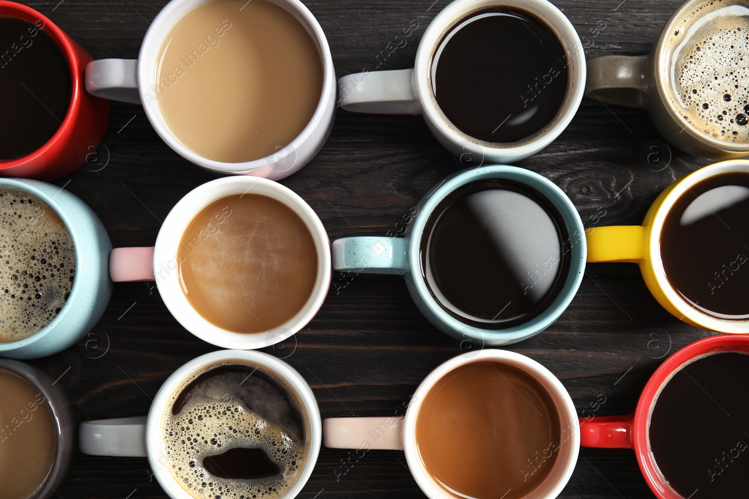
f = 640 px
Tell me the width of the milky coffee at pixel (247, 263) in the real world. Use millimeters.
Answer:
Probably around 69 mm.
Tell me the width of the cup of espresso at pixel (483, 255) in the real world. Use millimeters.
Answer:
Probably around 87 mm.
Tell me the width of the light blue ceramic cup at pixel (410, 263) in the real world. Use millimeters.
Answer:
Probably around 79 mm.
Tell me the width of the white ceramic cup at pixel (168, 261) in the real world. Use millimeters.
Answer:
Probably around 78 mm.
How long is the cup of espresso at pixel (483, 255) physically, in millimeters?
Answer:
Looks like 125 mm.
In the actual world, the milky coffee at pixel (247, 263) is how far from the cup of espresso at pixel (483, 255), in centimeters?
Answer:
Looks like 11.7 cm.
